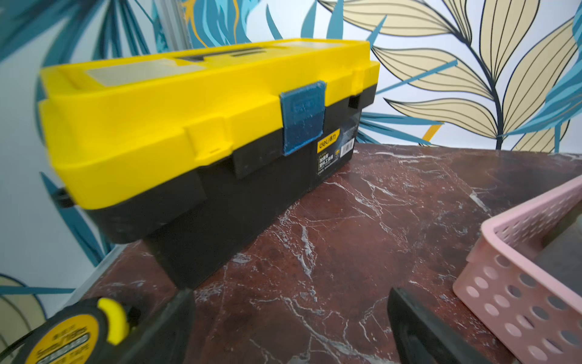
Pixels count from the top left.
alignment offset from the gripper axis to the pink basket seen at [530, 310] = Right 0.172 m / down 0.055 m
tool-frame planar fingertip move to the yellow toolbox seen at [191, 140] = Left 0.066 m / up 0.049 m
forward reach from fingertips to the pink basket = 0.028 m
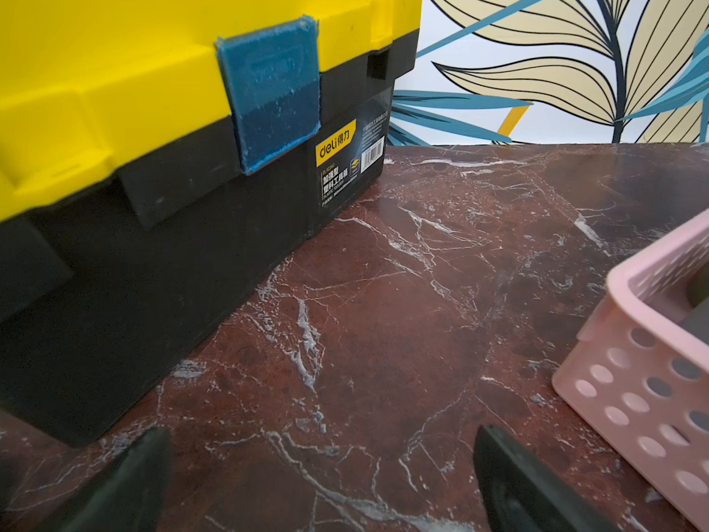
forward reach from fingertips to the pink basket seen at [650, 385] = 0.041 m
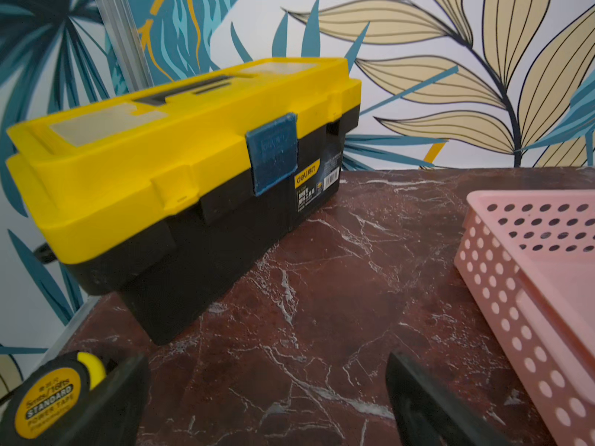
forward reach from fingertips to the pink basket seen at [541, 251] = 0.157 m
